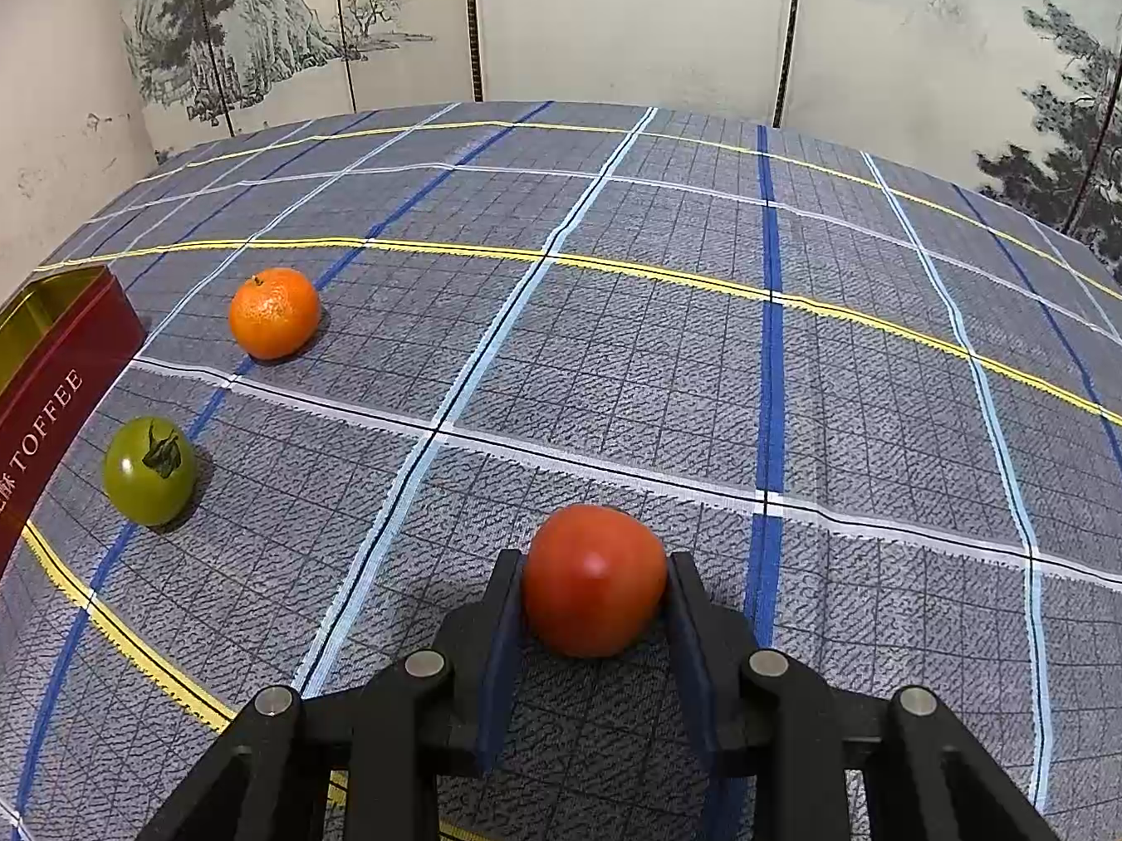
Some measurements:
Can you see whether the plaid cloth or the red tomato is farther from the camera?
Of the plaid cloth and the red tomato, the more distant from the viewpoint is the plaid cloth.
check: width of the red tomato < 0.07 m? True or false?
True.
Roughly how far is the red tomato seen at (595, 581) from the plaid cloth seen at (847, 390) in the actual scene?
The distance of the red tomato from the plaid cloth is about 0.128 m.
